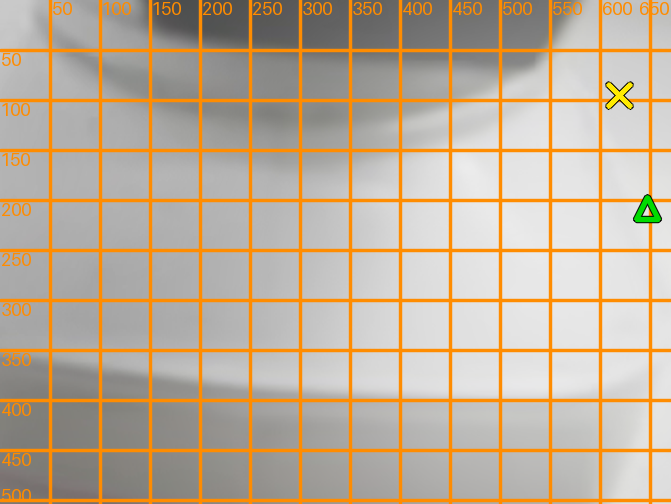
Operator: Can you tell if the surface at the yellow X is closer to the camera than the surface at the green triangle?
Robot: no
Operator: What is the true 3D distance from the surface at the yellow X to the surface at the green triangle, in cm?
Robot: 5.7
